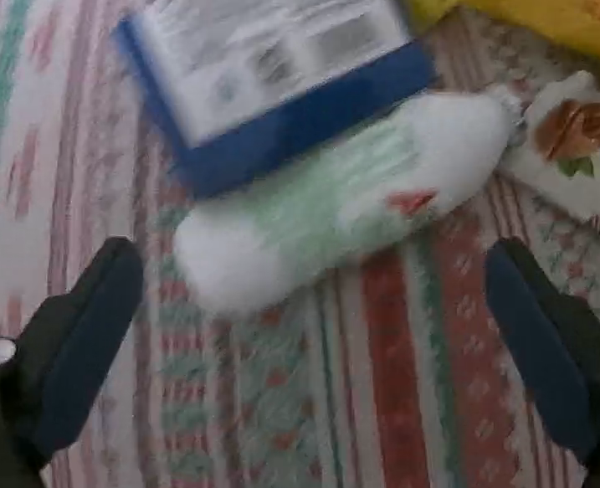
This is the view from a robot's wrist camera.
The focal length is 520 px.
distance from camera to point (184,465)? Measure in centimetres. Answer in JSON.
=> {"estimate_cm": 14.7}
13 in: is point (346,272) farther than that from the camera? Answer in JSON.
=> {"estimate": false}
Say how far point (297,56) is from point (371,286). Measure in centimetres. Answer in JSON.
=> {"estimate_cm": 7.2}
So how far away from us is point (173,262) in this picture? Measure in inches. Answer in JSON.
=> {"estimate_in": 6.5}
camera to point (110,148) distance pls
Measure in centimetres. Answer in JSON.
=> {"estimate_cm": 17.8}
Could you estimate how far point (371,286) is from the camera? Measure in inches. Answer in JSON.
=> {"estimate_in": 6.2}
